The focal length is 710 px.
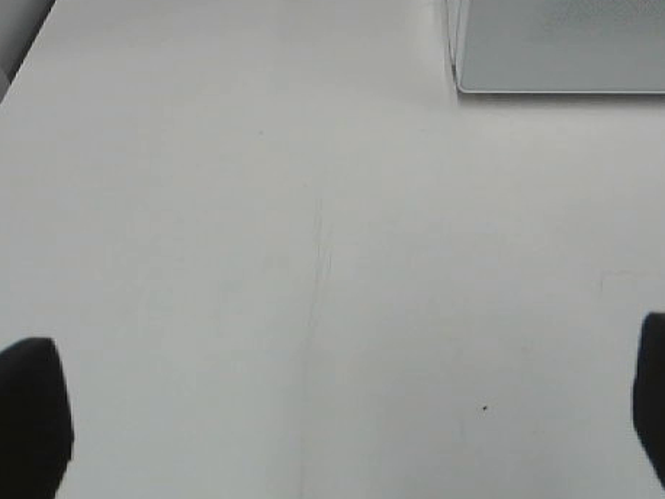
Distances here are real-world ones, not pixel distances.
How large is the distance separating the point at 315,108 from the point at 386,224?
0.12 metres

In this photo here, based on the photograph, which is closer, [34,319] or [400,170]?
[34,319]

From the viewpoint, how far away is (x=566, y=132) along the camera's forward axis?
51.3cm

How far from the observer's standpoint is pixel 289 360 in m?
0.41

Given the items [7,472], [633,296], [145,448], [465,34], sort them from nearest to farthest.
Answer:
[7,472] → [145,448] → [633,296] → [465,34]

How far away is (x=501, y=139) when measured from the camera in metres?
0.51

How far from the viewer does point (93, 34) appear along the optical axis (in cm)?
60.6

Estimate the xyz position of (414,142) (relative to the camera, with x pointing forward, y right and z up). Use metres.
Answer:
(0.514, 0.060, 0.077)

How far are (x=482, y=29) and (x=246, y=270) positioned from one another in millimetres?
225

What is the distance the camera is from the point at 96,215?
486 millimetres

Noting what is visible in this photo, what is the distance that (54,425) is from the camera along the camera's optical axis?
119 millimetres

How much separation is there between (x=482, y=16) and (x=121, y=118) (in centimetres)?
27.6

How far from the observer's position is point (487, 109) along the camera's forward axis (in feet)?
1.74

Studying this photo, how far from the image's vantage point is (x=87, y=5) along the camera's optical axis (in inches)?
24.82

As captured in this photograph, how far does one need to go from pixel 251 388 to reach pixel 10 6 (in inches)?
15.43

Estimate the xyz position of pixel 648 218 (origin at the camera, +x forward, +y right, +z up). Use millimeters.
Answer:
(464, 206, 20)

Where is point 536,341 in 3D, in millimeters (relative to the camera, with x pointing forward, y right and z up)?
(416, 118, -53)

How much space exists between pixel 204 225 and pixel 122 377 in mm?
113

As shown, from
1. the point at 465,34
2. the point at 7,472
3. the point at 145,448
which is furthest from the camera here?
the point at 465,34

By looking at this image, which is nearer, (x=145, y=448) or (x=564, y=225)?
(x=145, y=448)

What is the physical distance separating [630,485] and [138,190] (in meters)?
0.35

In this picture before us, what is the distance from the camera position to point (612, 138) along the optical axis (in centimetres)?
50.8
